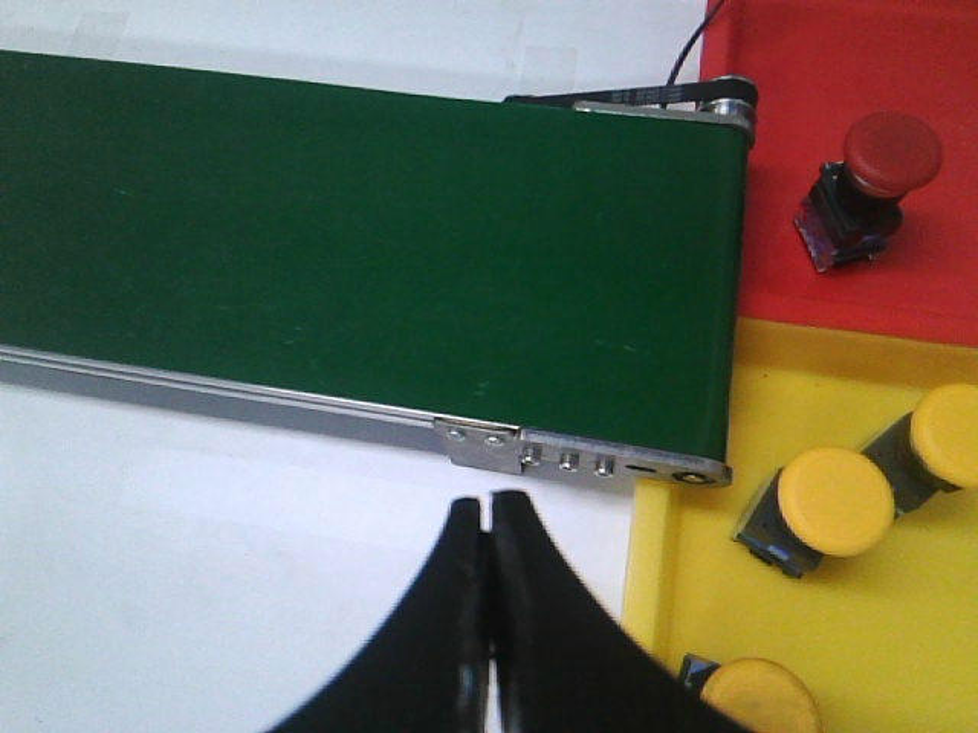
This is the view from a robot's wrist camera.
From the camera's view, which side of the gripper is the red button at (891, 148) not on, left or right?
Left

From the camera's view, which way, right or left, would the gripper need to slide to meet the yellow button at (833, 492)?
Right

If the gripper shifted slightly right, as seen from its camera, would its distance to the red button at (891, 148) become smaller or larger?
Smaller

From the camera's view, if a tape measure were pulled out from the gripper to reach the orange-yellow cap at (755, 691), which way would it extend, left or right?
Right

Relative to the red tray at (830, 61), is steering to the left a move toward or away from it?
Away from

